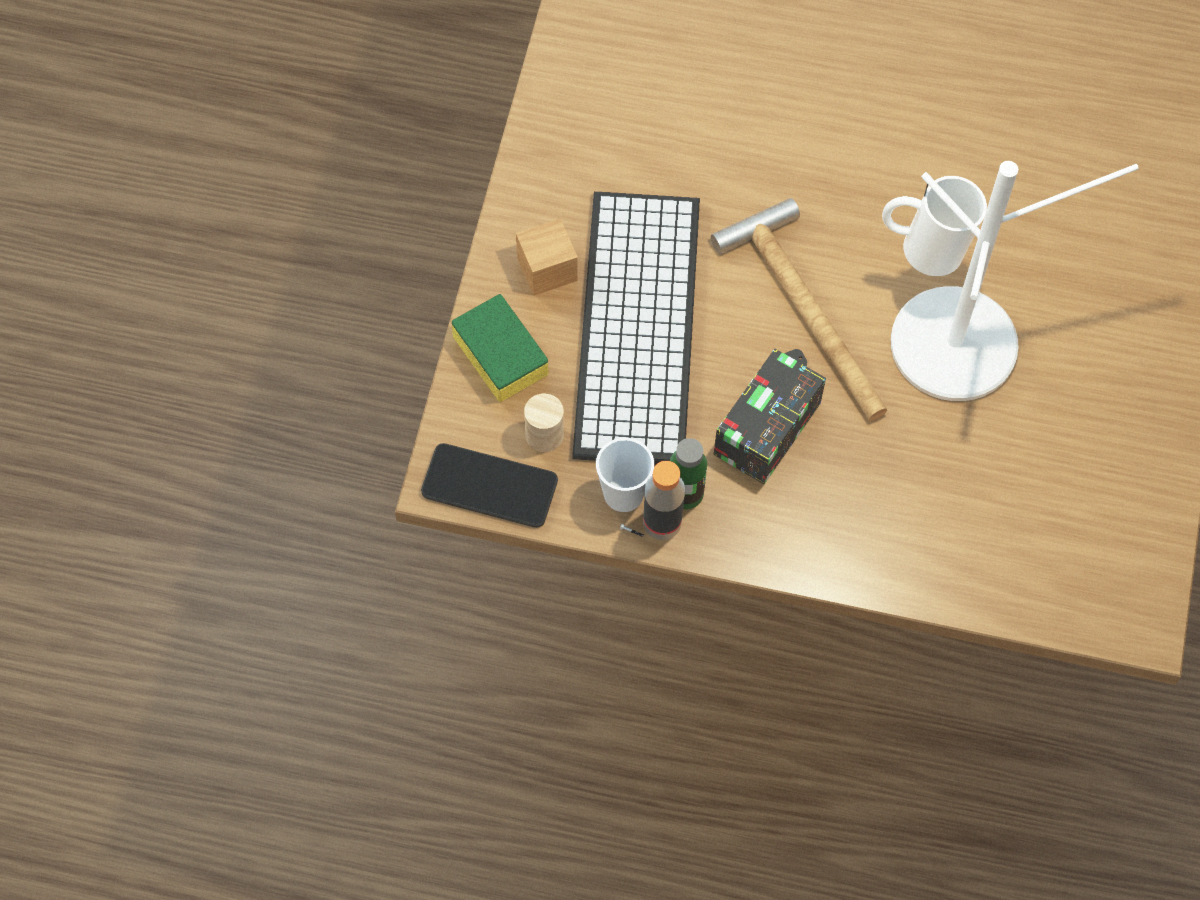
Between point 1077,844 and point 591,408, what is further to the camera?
point 1077,844

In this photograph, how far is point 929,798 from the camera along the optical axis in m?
3.383

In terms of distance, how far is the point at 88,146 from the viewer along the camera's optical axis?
385.0 centimetres

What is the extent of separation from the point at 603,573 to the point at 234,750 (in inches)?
24.13

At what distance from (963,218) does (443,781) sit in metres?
1.294

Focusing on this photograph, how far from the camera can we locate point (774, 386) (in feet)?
8.703

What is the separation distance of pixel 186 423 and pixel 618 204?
3.579 ft

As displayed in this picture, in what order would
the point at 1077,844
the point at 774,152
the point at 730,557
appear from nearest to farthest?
1. the point at 730,557
2. the point at 774,152
3. the point at 1077,844

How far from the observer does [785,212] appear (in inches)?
110.30

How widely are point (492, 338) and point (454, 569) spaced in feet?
2.904

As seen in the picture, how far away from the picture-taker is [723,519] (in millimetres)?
2655

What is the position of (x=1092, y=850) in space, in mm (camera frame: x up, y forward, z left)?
(-581, 3352, -714)

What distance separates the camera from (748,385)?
8.705 ft

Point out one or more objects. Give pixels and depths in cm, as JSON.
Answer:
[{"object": "bottle", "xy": [691, 470], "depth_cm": 257.7}, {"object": "phone", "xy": [489, 485], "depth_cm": 266.2}]

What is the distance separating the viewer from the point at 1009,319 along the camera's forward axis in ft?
9.036

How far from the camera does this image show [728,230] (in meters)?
2.789

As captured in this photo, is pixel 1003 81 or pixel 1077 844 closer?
pixel 1003 81

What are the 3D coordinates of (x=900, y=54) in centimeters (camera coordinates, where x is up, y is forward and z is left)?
(50.1, 293.2, -38.1)
